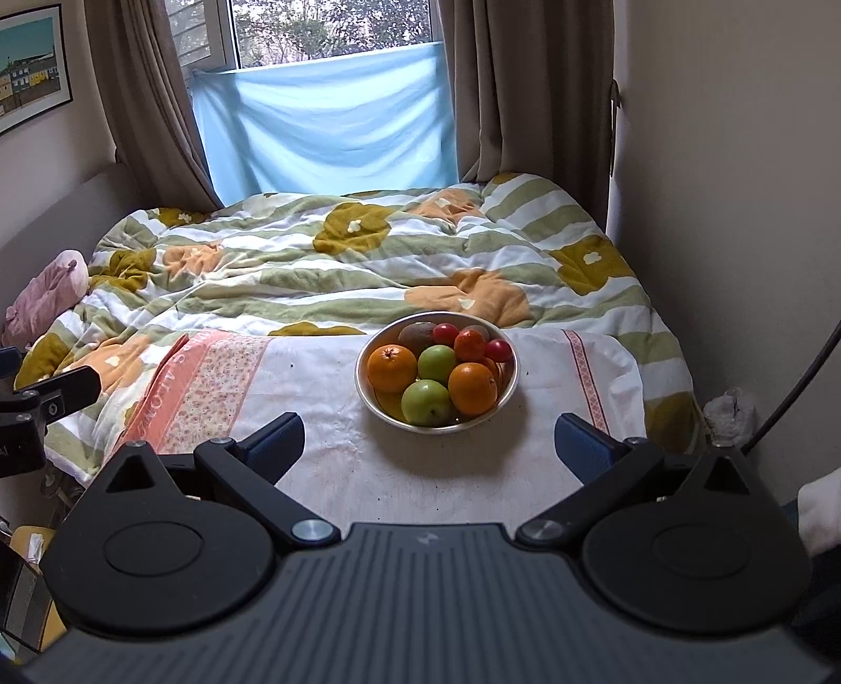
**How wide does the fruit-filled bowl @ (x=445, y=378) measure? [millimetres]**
197

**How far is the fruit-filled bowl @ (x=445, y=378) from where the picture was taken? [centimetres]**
44.7

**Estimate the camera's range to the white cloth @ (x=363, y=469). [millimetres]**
406

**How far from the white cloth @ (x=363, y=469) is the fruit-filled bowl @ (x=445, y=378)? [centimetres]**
13.9

